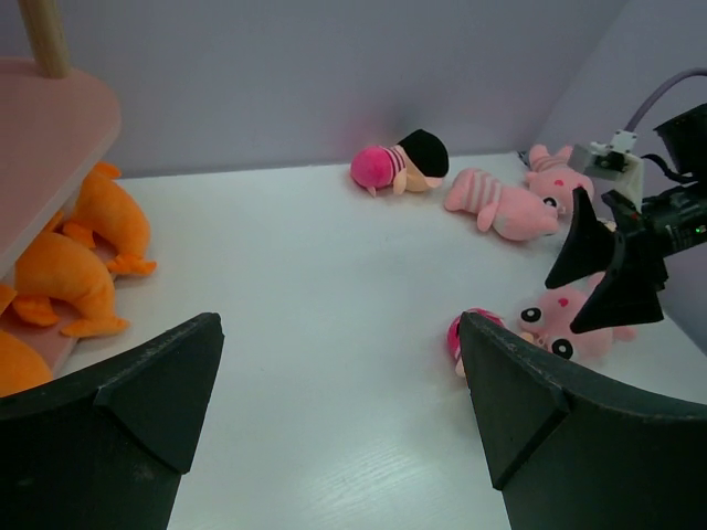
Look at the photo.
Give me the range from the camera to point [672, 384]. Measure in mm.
670

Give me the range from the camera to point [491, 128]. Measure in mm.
918

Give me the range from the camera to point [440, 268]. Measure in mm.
696

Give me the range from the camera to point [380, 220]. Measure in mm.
732

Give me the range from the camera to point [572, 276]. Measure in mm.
511

